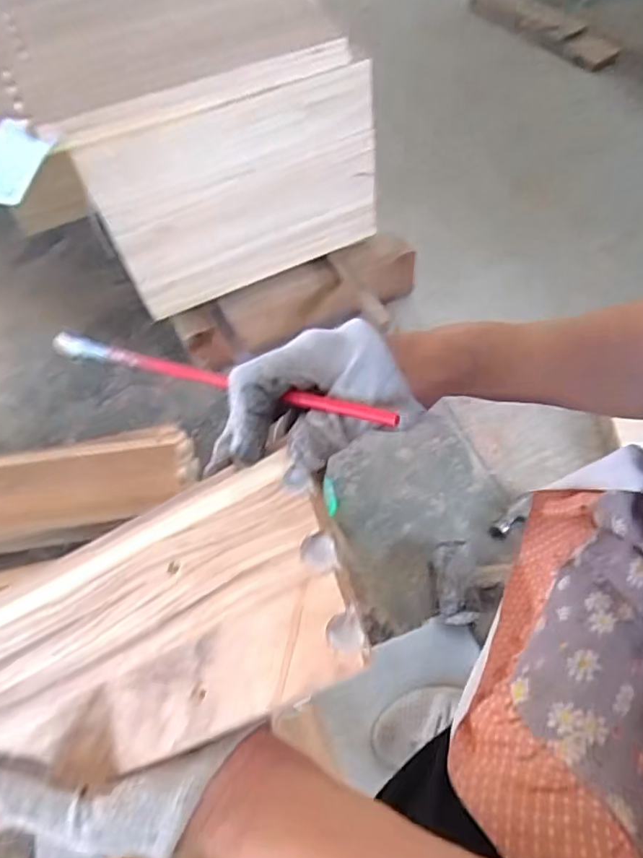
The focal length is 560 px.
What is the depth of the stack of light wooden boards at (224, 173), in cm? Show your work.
Opposite edges: (91, 206), (374, 113)
Real size ≈ 41.4 cm
Size in the image = √((374 − 91)² + (206 − 113)²) = 298 px
Distance from the camera = focal length × real size ÷ size in the image = 560 × 41.4 ÷ 298 = 77.8 cm
